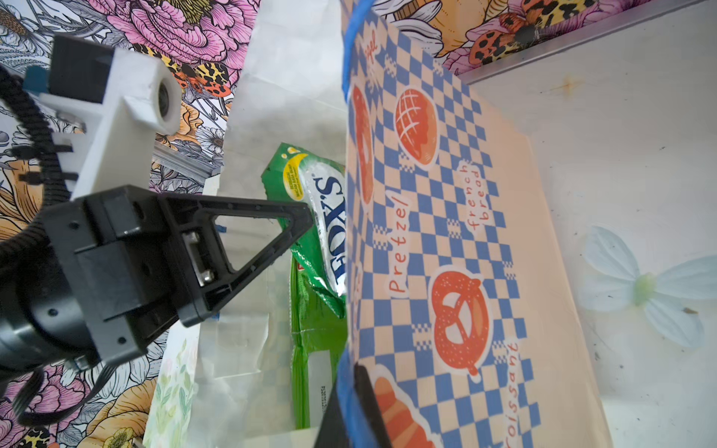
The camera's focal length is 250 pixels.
Pixel 89,353 is how far from the camera? Round it.
Answer:
5 inches
Let me know the depth of the green packet near 324,232. Round it.
Answer:
7 inches
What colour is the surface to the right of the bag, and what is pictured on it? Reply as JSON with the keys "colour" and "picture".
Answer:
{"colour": "white", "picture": "a pale flower"}
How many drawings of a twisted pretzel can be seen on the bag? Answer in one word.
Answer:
One
The paper bag near 446,232 — depth? Round it.
Answer:
6 inches
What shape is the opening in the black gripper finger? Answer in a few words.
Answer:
Roughly a triangle
